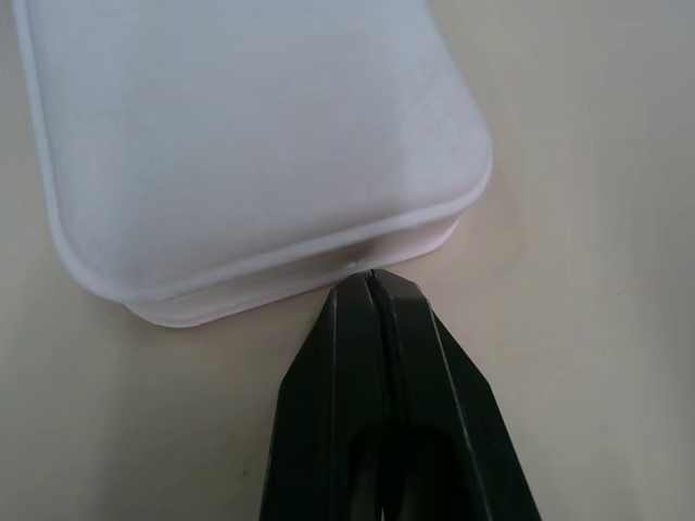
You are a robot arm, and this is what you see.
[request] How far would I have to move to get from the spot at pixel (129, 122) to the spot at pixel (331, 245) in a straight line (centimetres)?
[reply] about 4.6 centimetres
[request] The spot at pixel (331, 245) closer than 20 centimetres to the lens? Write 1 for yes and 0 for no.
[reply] 1
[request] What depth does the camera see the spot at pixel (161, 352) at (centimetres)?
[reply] about 9.1 centimetres
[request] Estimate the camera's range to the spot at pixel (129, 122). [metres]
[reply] about 0.082 metres
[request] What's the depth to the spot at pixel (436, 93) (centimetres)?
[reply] about 9.0 centimetres
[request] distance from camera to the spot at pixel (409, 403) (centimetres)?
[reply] about 5.7 centimetres
